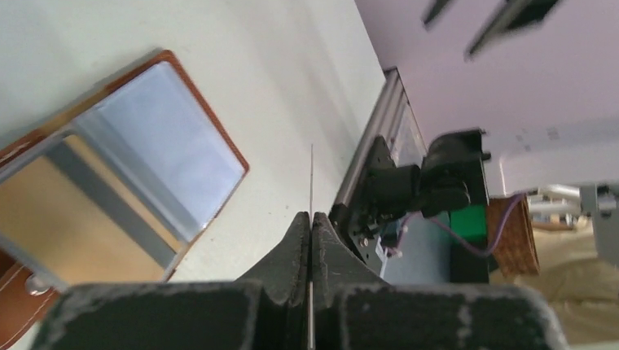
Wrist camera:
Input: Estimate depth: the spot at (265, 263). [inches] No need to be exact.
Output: Around 4 in
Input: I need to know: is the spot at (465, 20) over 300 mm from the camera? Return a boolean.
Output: True
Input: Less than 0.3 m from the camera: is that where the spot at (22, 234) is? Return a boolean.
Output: True
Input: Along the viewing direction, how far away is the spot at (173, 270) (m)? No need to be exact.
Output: Around 0.22 m
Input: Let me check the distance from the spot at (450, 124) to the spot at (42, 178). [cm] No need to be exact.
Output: Around 70 cm
